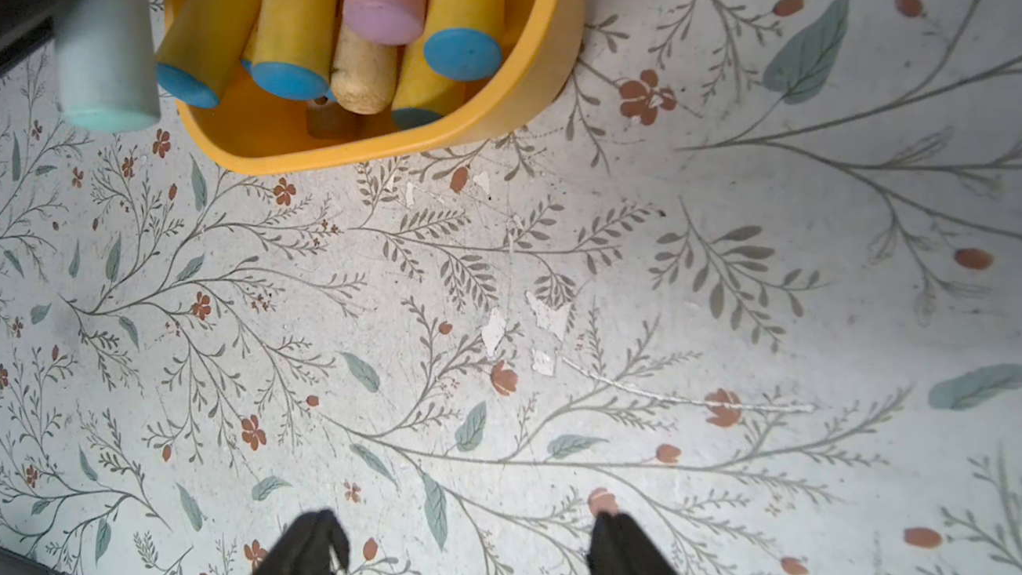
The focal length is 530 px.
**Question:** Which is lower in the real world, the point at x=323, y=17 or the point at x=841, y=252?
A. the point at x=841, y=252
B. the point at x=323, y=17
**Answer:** A

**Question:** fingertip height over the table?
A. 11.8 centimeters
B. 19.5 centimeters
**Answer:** A

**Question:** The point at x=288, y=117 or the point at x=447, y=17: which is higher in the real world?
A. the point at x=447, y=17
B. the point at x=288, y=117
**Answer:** A

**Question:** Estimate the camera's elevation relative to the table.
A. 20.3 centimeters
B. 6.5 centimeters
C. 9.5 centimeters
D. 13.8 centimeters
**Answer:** A

